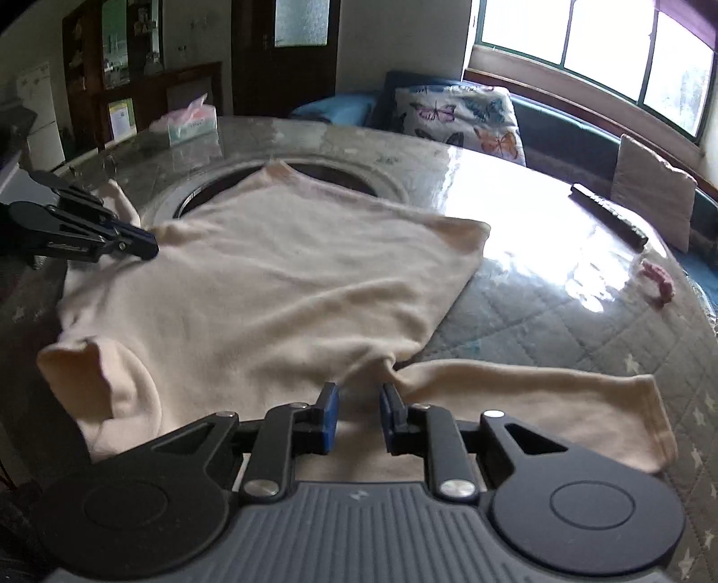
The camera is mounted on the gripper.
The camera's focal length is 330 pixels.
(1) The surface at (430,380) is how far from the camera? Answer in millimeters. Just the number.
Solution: 185
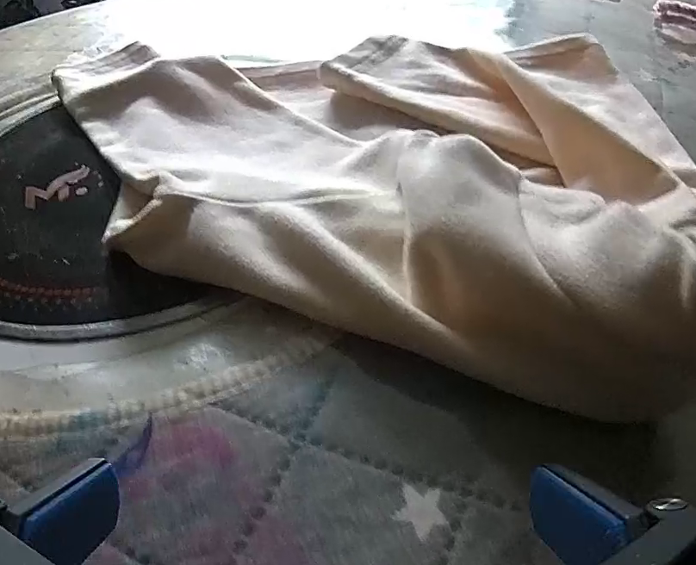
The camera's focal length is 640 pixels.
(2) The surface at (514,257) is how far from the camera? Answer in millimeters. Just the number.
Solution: 179
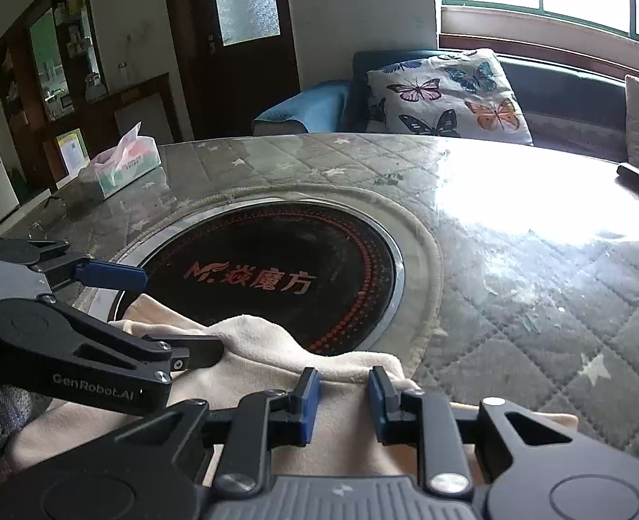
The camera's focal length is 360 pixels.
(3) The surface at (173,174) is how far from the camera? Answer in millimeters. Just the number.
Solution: 510
